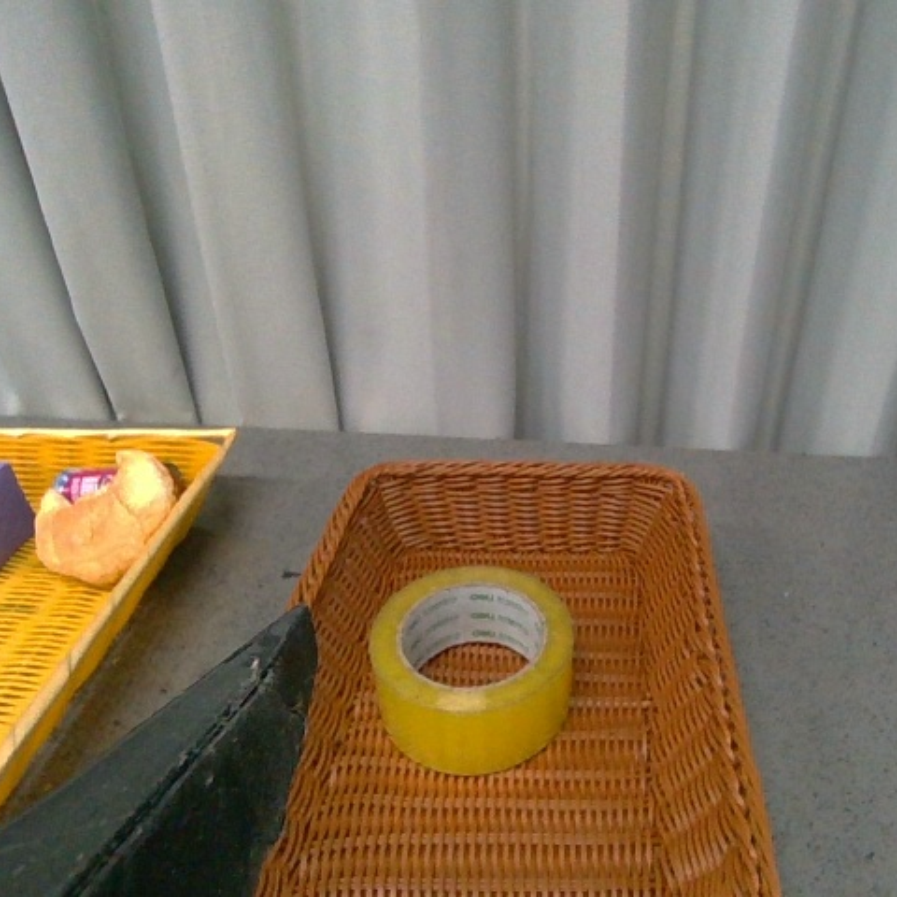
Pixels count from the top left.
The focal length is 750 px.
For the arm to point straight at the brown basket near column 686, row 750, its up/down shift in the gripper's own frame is 9.7 inches down.
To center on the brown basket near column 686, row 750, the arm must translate right.
